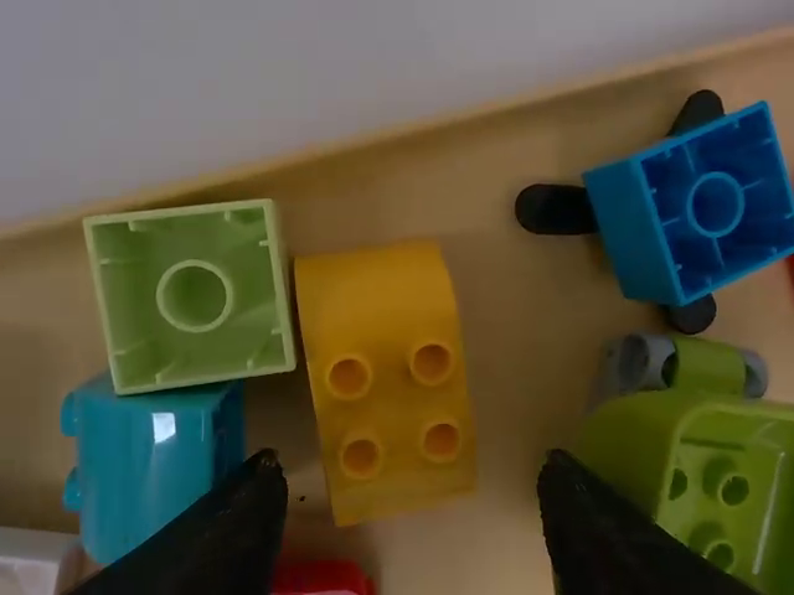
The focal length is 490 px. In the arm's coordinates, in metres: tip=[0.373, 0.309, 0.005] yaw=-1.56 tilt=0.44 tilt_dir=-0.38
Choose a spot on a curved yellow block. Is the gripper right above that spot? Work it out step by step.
Curved yellow block: pixel (395, 399)
Spot straight below the gripper: (405, 467)
Gap right in the image ~ -0.002 m
Gap up in the image ~ 0.015 m
Image right, in the arm's axes = (cos(yaw), sin(yaw)) = (cos(-1.56), sin(-1.56)) = (0.011, -1.000)
Image up, in the arm's axes = (-sin(yaw), cos(yaw)) = (1.000, 0.011)
Move = gap right * image right + gap up * image up = -0.002 * (0.011, -1.000) + 0.015 * (1.000, 0.011) = (0.015, 0.002) m
Goal = tip + move = (0.373, 0.309) + (0.015, 0.002) = (0.388, 0.311) m
Distance to move = sqrt(0.015**2 + 0.002**2) = 0.015 m
Lined up (within 0.02 m)? 0.015 < 0.02, so yes
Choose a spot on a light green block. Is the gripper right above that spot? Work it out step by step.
Light green block: pixel (192, 299)
Spot straight below the gripper: (405, 467)
Gap right in the image ~ -0.041 m
Gap up in the image ~ 0.035 m
Image right, in the arm's axes = (cos(yaw), sin(yaw)) = (cos(-1.56), sin(-1.56)) = (0.011, -1.000)
Image up, in the arm's axes = (-sin(yaw), cos(yaw)) = (1.000, 0.011)
Move = gap right * image right + gap up * image up = -0.041 * (0.011, -1.000) + 0.035 * (1.000, 0.011) = (0.035, 0.041) m
Goal = tip + move = (0.373, 0.309) + (0.035, 0.041) = (0.408, 0.350) m
Distance to move = sqrt(0.035**2 + 0.041**2) = 0.054 m
Lined up (within 0.02 m)? 0.054 >= 0.02, so no
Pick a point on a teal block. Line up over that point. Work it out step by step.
Teal block: pixel (155, 460)
Spot straight below the gripper: (405, 467)
Gap right in the image ~ -0.046 m
Gap up in the image ~ 0.007 m
Image right, in the arm's axes = (cos(yaw), sin(yaw)) = (cos(-1.56), sin(-1.56)) = (0.011, -1.000)
Image up, in the arm's axes = (-sin(yaw), cos(yaw)) = (1.000, 0.011)
Move = gap right * image right + gap up * image up = -0.046 * (0.011, -1.000) + 0.007 * (1.000, 0.011) = (0.006, 0.046) m
Goal = tip + move = (0.373, 0.309) + (0.006, 0.046) = (0.379, 0.355) m
Distance to move = sqrt(0.006**2 + 0.046**2) = 0.046 m
Lined up before the move (within 0.02 m)? 0.046 >= 0.02, so no
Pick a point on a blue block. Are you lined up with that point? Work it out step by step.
Blue block: pixel (713, 205)
Spot straight below the gripper: (405, 467)
Gap right in the image ~ 0.067 m
Gap up in the image ~ 0.055 m
Image right, in the arm's axes = (cos(yaw), sin(yaw)) = (cos(-1.56), sin(-1.56)) = (0.011, -1.000)
Image up, in the arm's axes = (-sin(yaw), cos(yaw)) = (1.000, 0.011)
Move = gap right * image right + gap up * image up = 0.067 * (0.011, -1.000) + 0.055 * (1.000, 0.011) = (0.056, -0.066) m
Goal = tip + move = (0.373, 0.309) + (0.056, -0.066) = (0.429, 0.243) m
Distance to move = sqrt(0.056**2 + (-0.066)**2) = 0.087 m
Lined up (within 0.02 m)? 0.087 >= 0.02, so no
